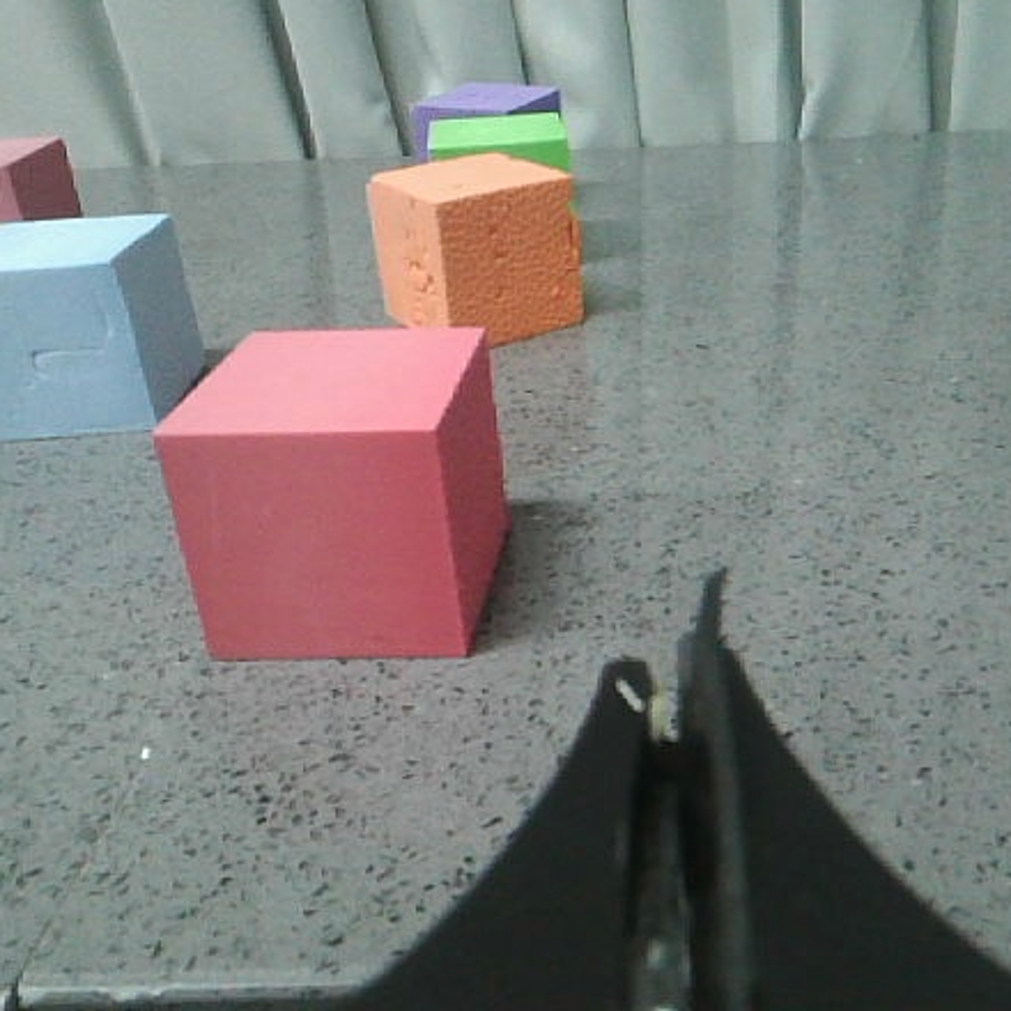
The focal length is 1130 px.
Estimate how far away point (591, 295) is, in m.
0.49
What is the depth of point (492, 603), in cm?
28.6
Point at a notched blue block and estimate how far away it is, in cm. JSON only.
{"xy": [63, 325], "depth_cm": 37.2}
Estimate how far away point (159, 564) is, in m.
0.31
